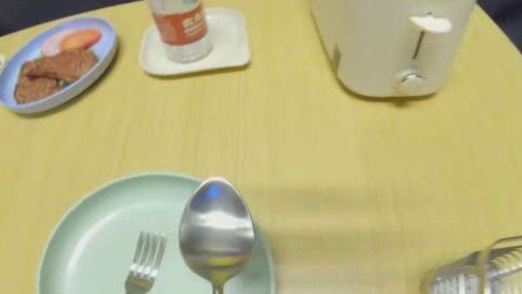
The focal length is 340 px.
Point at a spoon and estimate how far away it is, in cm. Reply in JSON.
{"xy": [215, 221], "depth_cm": 16.1}
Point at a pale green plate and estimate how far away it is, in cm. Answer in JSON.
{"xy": [135, 205], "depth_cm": 30.4}
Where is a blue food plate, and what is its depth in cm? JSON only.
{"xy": [83, 23], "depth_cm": 46.4}
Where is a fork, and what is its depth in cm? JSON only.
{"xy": [149, 252], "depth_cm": 28.3}
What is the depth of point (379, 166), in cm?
30.7
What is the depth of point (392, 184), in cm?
29.5
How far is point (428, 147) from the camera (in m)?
0.31
